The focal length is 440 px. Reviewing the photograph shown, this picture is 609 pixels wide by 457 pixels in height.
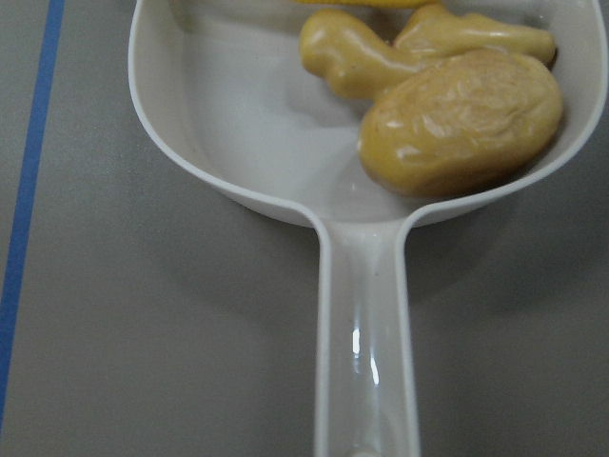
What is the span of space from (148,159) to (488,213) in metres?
0.18

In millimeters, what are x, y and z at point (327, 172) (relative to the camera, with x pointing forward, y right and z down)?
(235, 12, -31)

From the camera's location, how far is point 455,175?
19.2cm

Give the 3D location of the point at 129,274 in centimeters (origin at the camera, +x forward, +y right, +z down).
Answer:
(23.0, -9.1, 2.3)

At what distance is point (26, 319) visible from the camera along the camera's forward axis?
227 mm

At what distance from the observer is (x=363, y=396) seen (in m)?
0.16

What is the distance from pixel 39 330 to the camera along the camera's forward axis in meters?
0.23

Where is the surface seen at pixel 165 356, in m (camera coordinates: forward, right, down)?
(0.219, -0.069, 0.062)

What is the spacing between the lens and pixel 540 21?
0.24m

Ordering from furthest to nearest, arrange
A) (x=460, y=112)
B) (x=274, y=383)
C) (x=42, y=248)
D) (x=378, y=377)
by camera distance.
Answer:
(x=42, y=248) > (x=274, y=383) > (x=460, y=112) > (x=378, y=377)

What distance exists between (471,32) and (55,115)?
230 millimetres

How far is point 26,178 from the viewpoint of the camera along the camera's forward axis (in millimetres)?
245

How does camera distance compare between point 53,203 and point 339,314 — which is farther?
point 53,203

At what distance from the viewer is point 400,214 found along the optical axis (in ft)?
0.74

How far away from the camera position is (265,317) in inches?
8.70

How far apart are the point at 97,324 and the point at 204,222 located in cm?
7.4

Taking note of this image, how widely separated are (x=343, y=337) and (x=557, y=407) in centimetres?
11.9

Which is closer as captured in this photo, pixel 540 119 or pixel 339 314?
pixel 339 314

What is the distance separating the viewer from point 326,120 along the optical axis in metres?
0.24

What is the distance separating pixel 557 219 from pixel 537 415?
0.10 meters

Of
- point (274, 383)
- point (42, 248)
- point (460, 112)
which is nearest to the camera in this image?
point (460, 112)

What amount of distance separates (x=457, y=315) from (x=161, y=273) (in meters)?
0.15

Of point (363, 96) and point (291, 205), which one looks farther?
point (363, 96)
